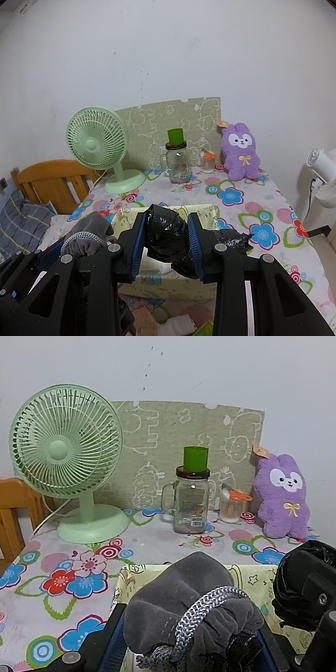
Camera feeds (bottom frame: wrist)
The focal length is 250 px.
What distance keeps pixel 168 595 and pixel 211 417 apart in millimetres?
577

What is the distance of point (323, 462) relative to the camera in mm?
633

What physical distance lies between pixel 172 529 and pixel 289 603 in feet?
1.536

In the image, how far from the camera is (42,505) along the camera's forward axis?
2.089 feet

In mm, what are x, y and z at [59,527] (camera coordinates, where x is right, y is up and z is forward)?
(-256, -49, 556)

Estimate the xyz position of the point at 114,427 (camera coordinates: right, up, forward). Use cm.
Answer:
(-9.3, 13.4, 41.9)

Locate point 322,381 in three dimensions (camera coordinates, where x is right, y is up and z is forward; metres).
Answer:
(0.407, 0.358, 0.543)

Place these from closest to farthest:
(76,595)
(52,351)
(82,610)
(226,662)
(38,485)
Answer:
1. (226,662)
2. (82,610)
3. (76,595)
4. (38,485)
5. (52,351)

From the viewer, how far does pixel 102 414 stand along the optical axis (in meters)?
0.398

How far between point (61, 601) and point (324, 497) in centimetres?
74.7

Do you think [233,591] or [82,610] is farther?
[82,610]

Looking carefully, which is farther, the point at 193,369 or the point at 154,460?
the point at 154,460

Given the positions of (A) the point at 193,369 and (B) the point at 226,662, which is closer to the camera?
(B) the point at 226,662

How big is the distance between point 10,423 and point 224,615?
736 mm

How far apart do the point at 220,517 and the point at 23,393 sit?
631 millimetres

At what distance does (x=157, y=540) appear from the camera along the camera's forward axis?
536 millimetres

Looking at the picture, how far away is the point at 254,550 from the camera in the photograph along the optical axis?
0.500 m

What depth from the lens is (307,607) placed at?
10.5cm

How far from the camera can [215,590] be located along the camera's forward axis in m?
0.086

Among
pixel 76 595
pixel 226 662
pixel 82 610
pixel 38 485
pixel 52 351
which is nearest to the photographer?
pixel 226 662

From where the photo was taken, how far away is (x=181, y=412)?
599mm

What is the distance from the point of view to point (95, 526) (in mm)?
543

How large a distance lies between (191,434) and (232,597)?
1.890 ft
